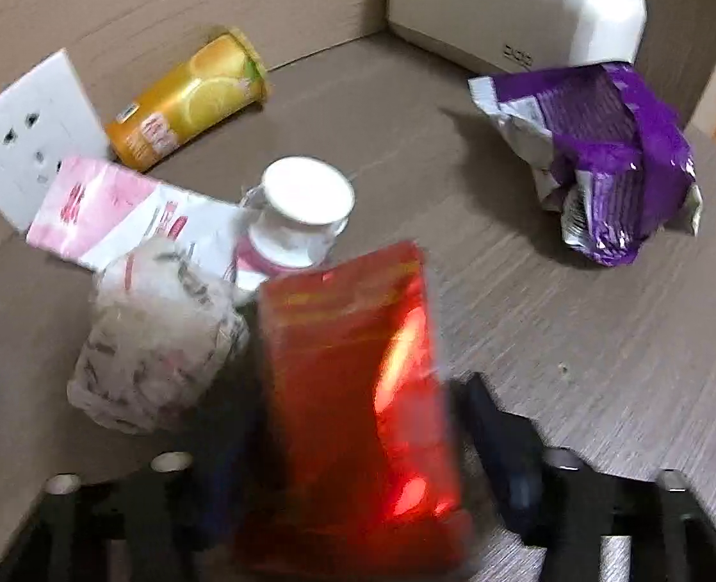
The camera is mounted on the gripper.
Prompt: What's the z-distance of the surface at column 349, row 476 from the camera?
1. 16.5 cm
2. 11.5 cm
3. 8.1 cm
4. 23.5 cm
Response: 3

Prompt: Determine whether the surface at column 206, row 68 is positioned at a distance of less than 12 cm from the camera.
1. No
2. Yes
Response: 1

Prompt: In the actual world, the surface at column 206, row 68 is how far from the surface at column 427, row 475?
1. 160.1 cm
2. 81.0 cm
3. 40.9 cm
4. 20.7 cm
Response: 4

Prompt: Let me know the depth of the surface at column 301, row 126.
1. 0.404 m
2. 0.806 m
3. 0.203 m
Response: 3

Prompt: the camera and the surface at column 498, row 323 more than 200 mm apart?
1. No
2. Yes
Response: 1

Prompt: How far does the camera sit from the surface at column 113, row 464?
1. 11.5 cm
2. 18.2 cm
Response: 1

